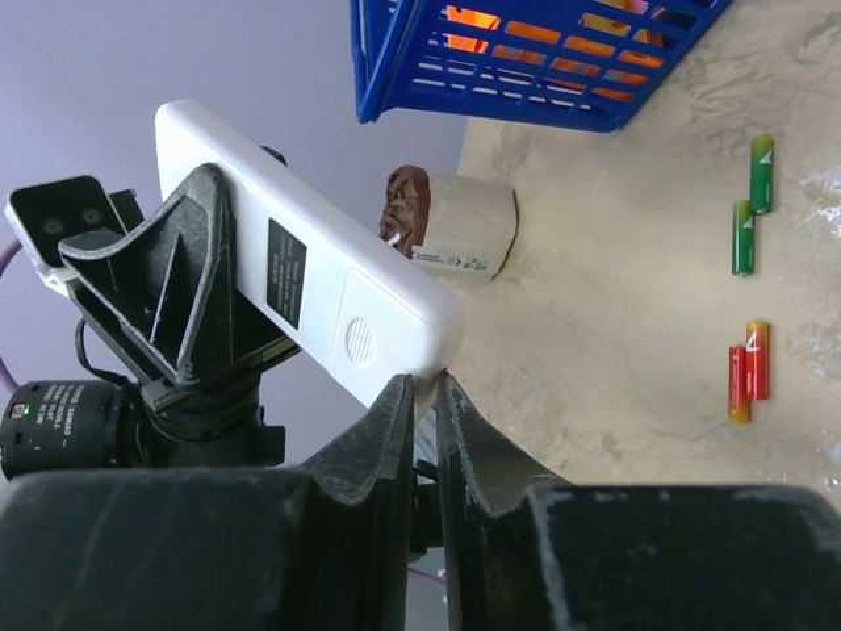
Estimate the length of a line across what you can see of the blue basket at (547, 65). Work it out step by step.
True span ≈ 22.5 cm
Opposite edges: (355, 65), (673, 65)
Span in the image = 673 - 355 = 318 px
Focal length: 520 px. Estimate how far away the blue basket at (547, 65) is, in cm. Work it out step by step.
Distance from the camera = focal length * true span / span in the image = 520 * 22.5 / 318 = 36.8 cm
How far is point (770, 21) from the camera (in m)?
0.30
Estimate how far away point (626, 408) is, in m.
0.38
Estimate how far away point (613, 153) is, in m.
0.42
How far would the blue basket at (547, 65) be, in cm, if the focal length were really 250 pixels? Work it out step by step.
Distance from the camera = focal length * true span / span in the image = 250 * 22.5 / 318 = 17.7 cm
